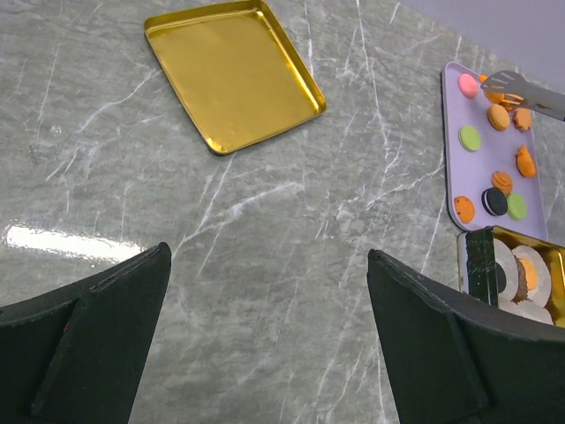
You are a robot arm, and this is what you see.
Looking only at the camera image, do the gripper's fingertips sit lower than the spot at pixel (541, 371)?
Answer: No.
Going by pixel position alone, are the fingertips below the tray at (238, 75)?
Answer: Yes.
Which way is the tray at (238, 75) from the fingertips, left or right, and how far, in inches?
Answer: 2.0 inches left.
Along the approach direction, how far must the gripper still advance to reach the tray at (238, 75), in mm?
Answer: 316 millimeters.
